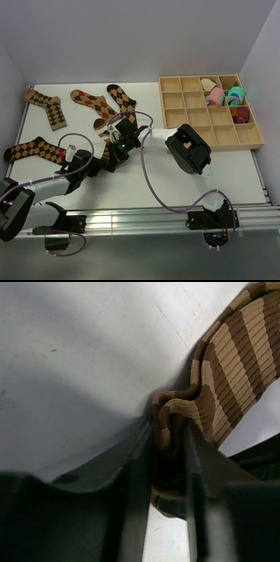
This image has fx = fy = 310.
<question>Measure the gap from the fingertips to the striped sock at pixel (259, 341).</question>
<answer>about 78 mm</answer>
